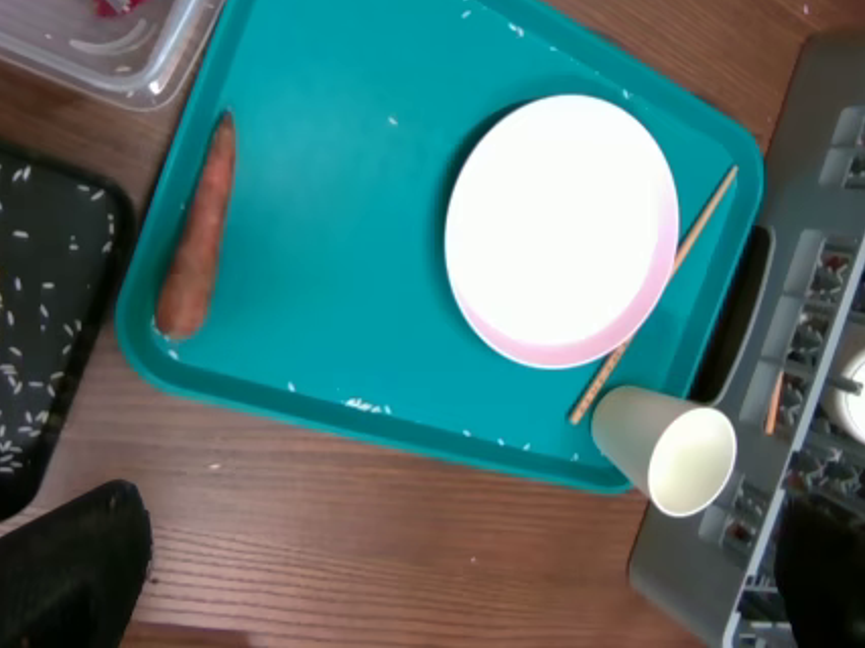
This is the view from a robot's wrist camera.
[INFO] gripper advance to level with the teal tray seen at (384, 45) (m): 0.351
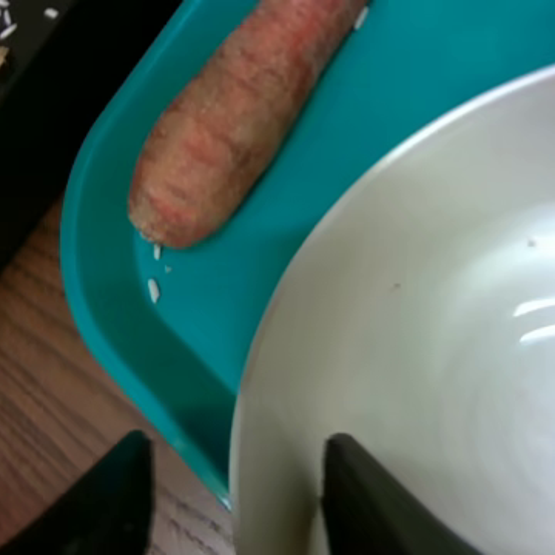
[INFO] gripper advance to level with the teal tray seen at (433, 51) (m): 0.060
